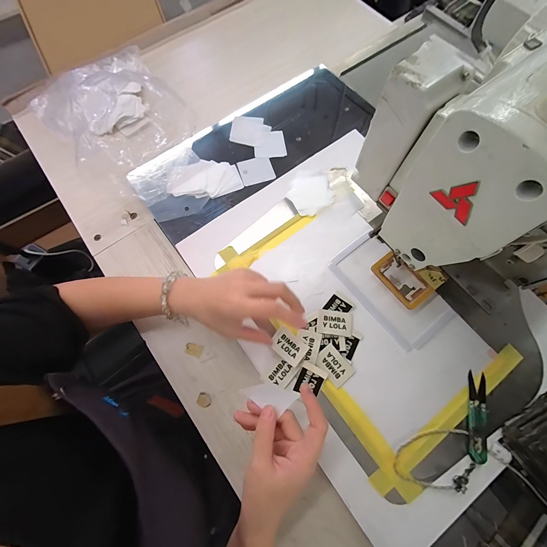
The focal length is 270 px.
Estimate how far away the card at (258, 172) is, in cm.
47.1
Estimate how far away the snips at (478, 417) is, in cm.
34.2
